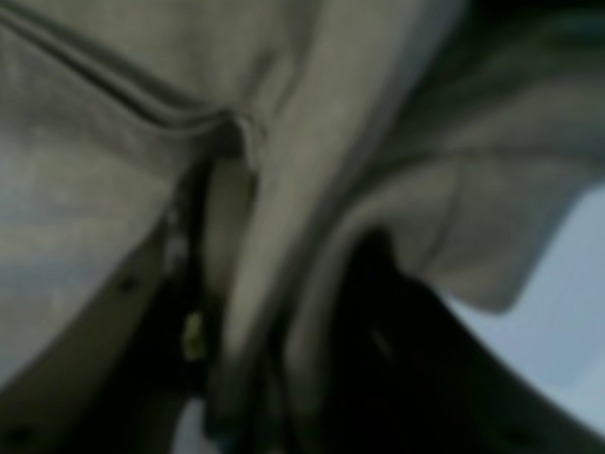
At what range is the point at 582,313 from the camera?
5.21 inches

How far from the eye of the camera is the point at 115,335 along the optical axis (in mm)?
74

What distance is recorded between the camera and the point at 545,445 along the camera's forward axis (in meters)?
0.057

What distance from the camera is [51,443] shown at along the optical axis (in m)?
0.054
